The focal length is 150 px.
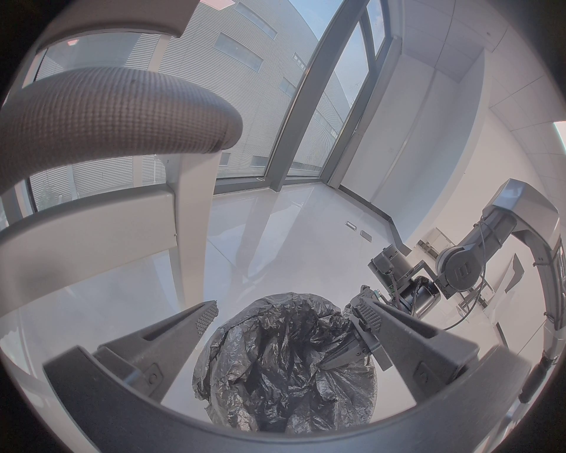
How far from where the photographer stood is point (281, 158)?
111.3 cm

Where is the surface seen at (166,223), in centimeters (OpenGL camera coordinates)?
(-7.3, 0.2, -8.2)

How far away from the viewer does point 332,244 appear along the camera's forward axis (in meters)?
0.923

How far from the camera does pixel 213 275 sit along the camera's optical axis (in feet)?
1.534

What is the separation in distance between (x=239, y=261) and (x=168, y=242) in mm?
493

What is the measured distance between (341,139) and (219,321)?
245.4cm

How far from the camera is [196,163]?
75mm

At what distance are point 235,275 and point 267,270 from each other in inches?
5.09

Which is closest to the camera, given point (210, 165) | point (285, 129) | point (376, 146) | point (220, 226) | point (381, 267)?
point (210, 165)

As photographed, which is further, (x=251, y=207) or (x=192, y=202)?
(x=251, y=207)

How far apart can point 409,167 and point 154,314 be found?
281.2cm

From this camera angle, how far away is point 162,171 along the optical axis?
57.6 cm

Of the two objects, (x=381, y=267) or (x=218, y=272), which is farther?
(x=218, y=272)

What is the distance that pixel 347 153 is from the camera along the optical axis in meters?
2.074

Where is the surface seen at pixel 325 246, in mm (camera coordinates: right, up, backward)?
(244, -114, -871)

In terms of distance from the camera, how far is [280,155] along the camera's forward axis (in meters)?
1.107

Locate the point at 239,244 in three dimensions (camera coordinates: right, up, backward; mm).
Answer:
(-186, -73, -632)

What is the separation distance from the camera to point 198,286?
5.96 inches

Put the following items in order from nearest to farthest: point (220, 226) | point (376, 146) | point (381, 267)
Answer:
point (381, 267), point (220, 226), point (376, 146)

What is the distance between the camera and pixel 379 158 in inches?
75.27

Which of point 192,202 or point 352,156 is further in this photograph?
point 352,156

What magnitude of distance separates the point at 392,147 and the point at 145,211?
103.76 inches
